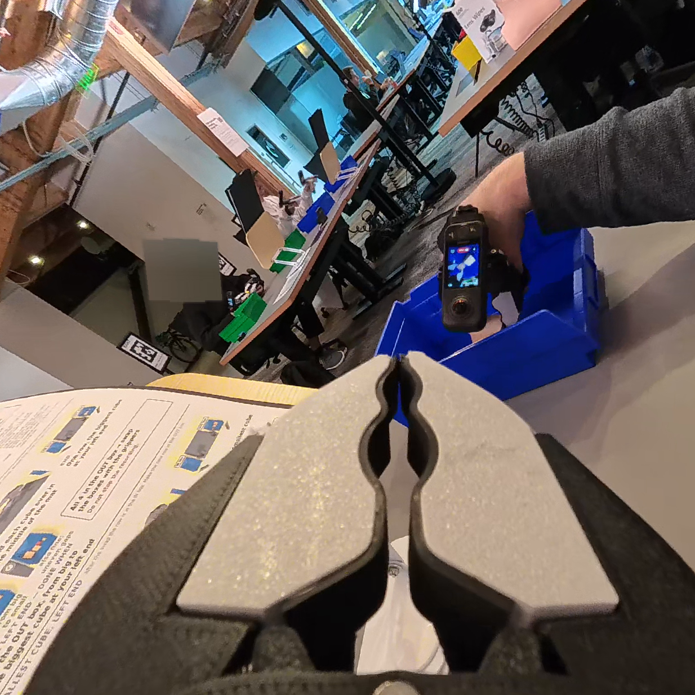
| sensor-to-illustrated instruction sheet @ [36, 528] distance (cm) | 37.0 |
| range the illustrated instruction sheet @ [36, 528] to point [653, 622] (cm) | 43.4 |
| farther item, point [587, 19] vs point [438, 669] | point [587, 19] |
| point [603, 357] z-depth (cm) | 44.5 |
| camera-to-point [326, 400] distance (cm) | 10.5 |
